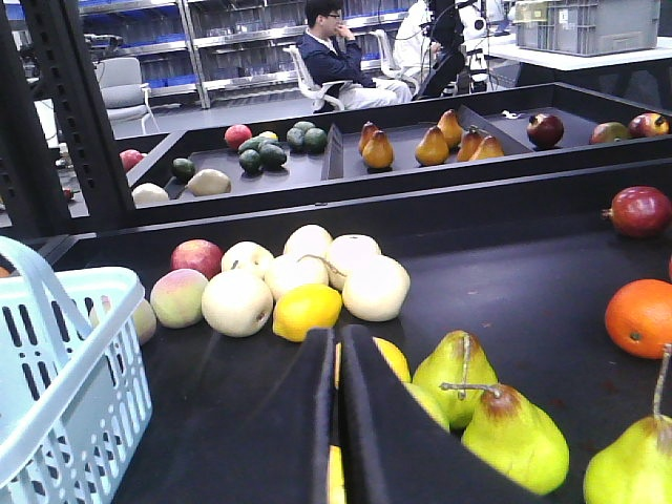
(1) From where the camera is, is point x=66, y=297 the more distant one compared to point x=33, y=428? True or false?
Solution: True
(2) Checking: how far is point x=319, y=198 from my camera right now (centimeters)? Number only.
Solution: 95.0
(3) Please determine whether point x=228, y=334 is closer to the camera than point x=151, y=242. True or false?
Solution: True
